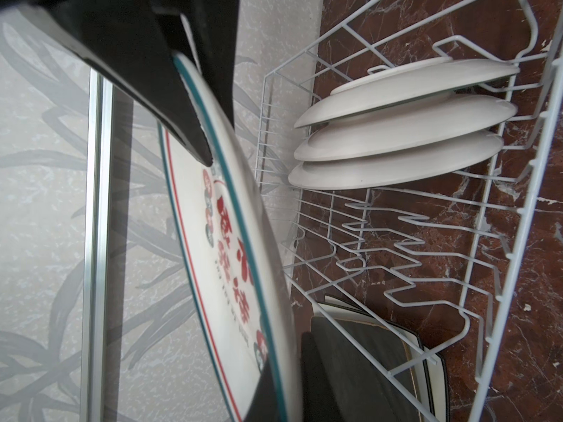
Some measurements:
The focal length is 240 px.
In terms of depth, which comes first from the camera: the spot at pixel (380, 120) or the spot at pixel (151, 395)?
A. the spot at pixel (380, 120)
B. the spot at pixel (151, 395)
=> A
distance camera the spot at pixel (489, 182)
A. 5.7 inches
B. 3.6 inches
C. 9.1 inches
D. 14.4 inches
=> C
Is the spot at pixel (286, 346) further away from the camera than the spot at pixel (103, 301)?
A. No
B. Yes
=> A
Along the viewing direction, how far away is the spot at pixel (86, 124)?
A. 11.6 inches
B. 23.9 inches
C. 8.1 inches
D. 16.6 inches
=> D
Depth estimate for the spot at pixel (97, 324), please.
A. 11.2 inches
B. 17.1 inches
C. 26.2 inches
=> B
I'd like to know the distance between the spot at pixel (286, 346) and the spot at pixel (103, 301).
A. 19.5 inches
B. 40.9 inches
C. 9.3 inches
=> A
